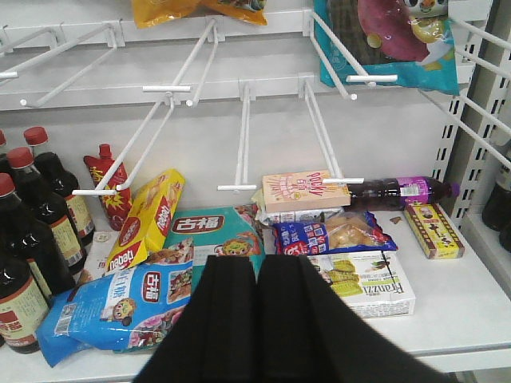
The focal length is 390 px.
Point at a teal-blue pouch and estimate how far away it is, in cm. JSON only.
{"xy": [409, 35], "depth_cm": 49.2}
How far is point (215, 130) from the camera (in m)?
0.71
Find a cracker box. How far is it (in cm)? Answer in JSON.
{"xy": [441, 243], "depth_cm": 66.8}
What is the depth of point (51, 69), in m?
0.64
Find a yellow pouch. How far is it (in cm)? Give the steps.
Pixel: (149, 12)
Endpoints: (133, 13), (189, 13)
Size in pixels = 189 − 133 = 56 px
Actual size ≈ 7.3 cm
Depth = focal length × actual size / size in pixels = 390 × 7.3 / 56 = 50.8 cm
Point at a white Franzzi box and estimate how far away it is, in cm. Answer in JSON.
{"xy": [370, 279], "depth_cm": 59.4}
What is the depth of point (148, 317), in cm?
51.4
